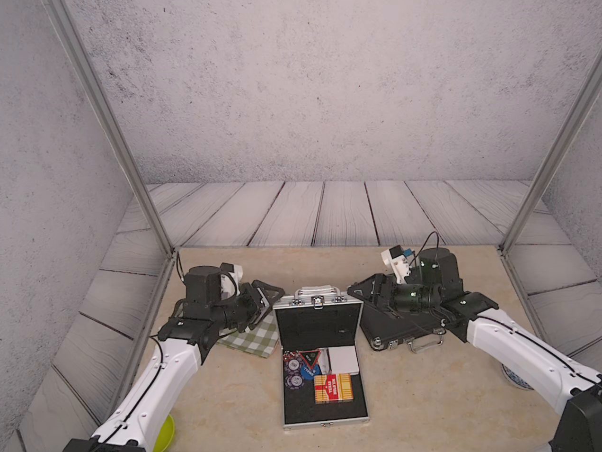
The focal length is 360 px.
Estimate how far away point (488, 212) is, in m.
1.17
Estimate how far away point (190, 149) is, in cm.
99.1
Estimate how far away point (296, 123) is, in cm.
94.4
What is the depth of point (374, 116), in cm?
93.0
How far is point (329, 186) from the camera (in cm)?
109.3
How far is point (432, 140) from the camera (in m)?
0.98
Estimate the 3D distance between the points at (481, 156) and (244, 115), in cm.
66.8
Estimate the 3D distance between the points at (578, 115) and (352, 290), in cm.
73.5
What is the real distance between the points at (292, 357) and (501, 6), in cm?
92.1
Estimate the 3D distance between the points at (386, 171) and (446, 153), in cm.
17.0
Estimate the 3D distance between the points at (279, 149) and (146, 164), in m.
0.39
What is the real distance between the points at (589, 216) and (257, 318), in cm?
85.3
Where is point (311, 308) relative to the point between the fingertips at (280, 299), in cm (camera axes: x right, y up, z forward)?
7.0, -1.8, -1.1
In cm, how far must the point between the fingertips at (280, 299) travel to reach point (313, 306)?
7.7
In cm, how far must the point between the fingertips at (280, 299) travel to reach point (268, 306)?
9.3
